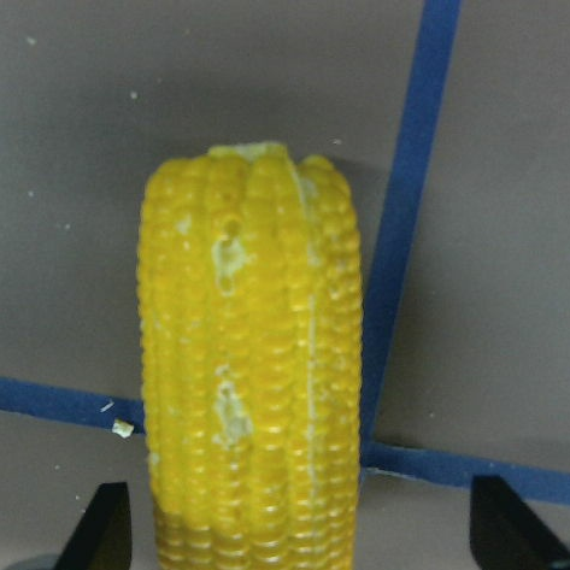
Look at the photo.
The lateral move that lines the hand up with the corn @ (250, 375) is 1.3cm to the left.
